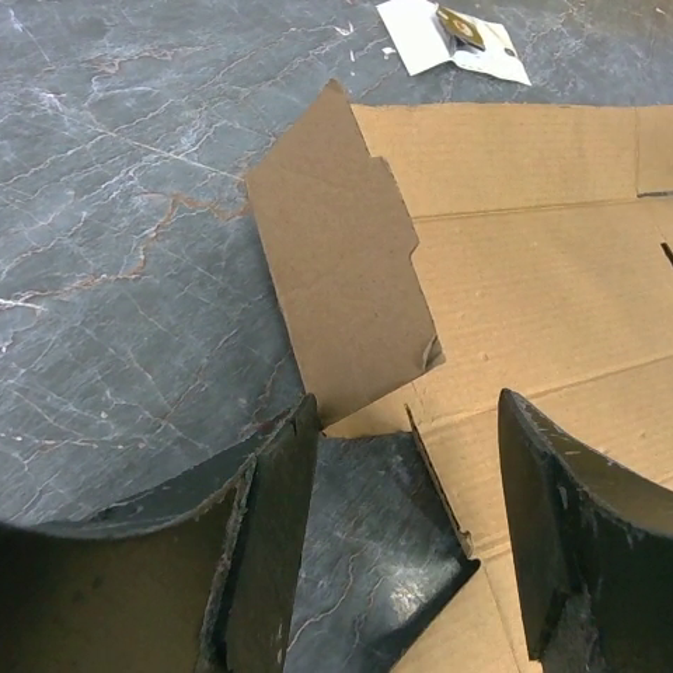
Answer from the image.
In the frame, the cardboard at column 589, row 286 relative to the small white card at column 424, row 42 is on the right.
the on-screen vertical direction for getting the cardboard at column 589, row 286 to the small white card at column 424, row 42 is up
